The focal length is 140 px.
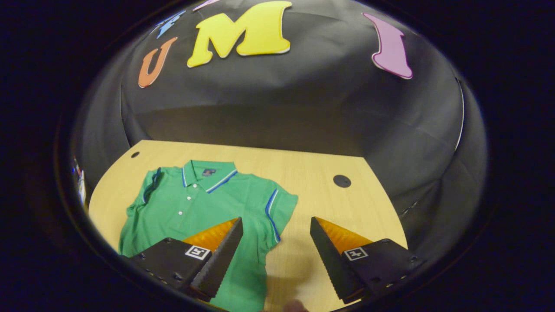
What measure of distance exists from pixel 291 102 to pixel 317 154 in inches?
8.48

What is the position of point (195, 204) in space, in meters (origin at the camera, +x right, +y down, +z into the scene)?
(-0.186, 0.113, 0.254)

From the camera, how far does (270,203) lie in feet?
0.929

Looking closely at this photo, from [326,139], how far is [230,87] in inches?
13.43

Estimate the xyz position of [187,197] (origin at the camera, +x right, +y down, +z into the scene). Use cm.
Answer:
(-21.5, 10.1, 26.7)

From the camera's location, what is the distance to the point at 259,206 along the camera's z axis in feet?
0.896

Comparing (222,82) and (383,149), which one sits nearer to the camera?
(222,82)

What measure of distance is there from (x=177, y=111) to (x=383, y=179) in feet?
2.736

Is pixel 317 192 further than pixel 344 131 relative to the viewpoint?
No

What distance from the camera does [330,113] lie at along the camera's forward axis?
1.153 ft

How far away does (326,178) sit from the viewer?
35.8 cm

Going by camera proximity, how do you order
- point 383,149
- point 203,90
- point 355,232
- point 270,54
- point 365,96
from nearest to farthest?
point 355,232 → point 270,54 → point 365,96 → point 203,90 → point 383,149

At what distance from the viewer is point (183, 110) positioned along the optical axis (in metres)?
0.377

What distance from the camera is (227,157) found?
0.416 m

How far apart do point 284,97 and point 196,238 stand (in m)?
0.371

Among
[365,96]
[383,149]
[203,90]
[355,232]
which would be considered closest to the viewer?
[355,232]

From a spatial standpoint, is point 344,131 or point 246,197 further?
point 344,131

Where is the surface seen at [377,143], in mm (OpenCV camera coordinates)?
(344, -66, 390)

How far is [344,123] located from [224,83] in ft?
1.228

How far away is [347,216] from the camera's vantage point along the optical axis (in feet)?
0.837

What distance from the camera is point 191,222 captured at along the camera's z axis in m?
0.214

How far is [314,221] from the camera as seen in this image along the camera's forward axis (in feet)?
0.445

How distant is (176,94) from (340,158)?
2.098ft
